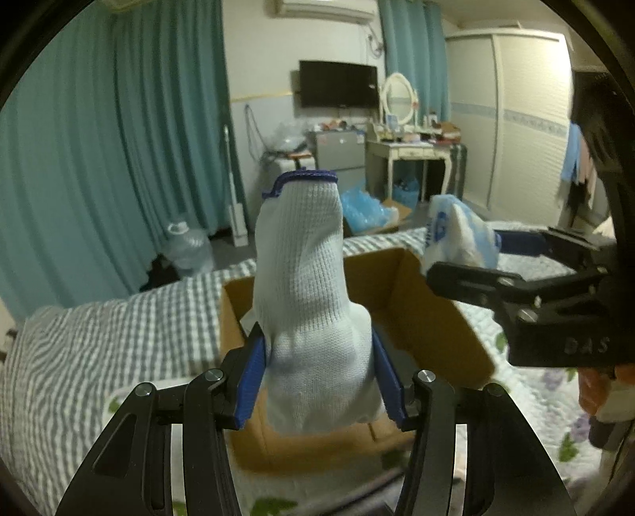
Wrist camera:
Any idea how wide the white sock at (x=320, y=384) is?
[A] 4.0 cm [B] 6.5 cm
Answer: A
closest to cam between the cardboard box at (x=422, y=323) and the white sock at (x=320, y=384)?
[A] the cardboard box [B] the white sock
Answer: B
